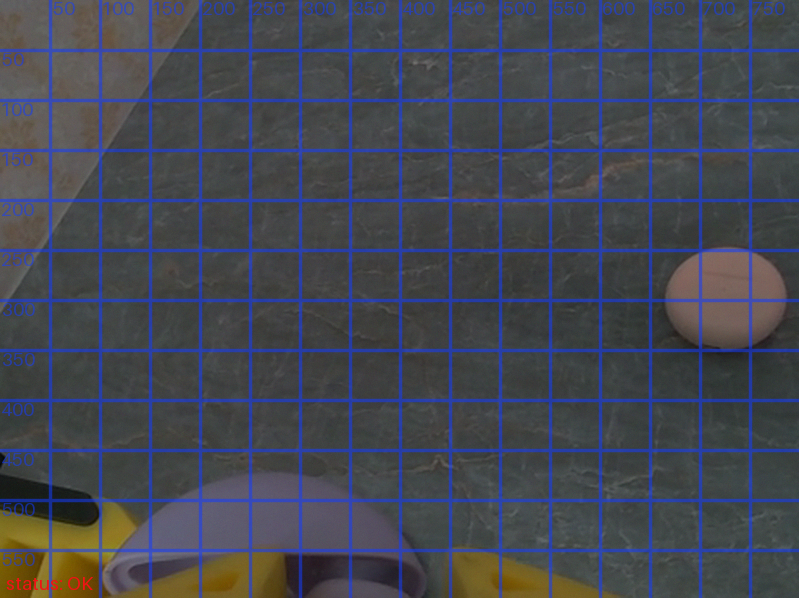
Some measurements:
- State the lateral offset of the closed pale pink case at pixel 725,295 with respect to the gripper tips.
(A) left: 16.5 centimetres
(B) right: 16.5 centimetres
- B
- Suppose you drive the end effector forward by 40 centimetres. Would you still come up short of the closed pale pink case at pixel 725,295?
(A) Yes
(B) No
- B
